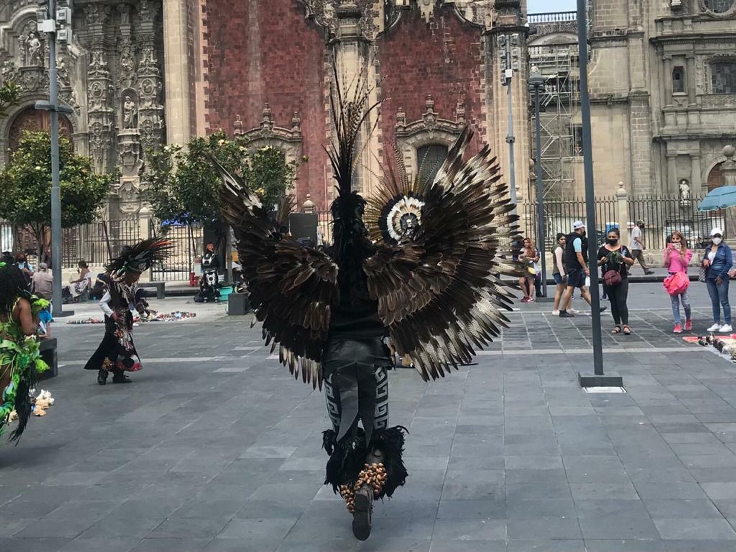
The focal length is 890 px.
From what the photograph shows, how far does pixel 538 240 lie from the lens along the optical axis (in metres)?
28.3

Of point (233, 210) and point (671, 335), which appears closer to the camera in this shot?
point (233, 210)

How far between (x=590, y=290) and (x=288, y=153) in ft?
87.7

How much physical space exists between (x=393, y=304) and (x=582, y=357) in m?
7.46

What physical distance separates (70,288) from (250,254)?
2356 centimetres

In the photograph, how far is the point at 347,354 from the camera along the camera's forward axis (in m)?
5.08

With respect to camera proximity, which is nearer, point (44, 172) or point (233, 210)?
point (233, 210)

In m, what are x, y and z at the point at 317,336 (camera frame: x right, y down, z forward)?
(-0.29, 0.35, 5.06)

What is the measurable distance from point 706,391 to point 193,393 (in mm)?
5634

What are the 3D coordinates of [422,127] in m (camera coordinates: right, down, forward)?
(2.14, -5.85, 34.97)

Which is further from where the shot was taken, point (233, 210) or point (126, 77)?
point (126, 77)

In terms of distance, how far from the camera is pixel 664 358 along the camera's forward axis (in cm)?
1148

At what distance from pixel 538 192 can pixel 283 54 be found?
1586 cm

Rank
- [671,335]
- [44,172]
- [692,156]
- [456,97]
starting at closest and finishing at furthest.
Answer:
[671,335], [44,172], [456,97], [692,156]

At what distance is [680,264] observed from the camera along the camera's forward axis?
14.2 metres

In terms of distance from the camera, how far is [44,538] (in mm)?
5262

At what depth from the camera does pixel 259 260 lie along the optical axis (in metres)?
5.19

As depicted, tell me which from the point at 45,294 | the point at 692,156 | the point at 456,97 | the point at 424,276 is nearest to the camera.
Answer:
the point at 424,276

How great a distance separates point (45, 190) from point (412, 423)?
76.4ft

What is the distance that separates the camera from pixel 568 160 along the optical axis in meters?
46.2

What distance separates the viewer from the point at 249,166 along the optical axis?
1102 inches

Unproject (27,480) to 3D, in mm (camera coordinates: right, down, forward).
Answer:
(-2567, 1543, 6680)

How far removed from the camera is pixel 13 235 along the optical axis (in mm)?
33219
